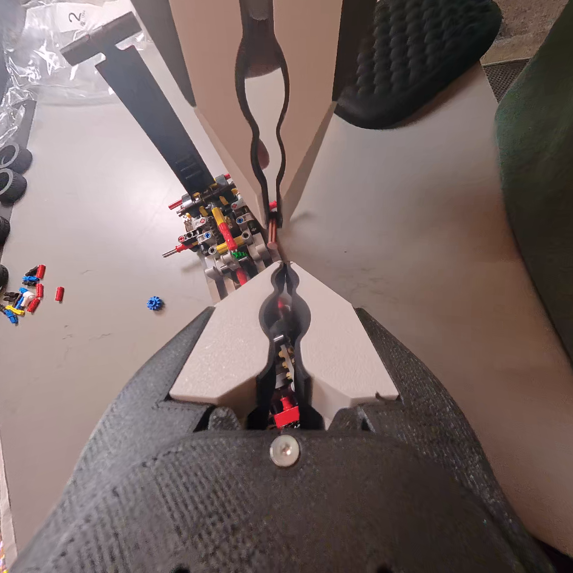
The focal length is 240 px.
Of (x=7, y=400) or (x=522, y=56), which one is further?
(x=522, y=56)

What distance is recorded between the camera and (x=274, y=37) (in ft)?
0.298

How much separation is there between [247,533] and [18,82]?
598 millimetres

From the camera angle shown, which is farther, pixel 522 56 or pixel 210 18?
pixel 522 56

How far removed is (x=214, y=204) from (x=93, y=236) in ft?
0.570

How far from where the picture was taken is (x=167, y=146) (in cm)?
16.7

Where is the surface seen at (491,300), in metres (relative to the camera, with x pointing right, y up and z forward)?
(0.160, -0.011, 0.187)

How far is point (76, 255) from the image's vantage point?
0.271 meters

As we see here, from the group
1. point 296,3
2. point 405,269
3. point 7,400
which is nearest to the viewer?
point 296,3

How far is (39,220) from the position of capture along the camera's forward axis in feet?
0.967

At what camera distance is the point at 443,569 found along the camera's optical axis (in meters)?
0.037

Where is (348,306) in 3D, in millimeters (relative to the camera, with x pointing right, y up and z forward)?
(25, -8, 97)

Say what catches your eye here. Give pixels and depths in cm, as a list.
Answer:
- axle (272, 231): 13.3 cm
- long black beam (149, 102): 14.6 cm

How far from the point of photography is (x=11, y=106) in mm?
351

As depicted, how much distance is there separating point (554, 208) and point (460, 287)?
7.3 cm

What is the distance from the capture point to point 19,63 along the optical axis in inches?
13.61

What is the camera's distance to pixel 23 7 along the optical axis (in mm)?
347

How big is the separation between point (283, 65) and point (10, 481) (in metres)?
0.383
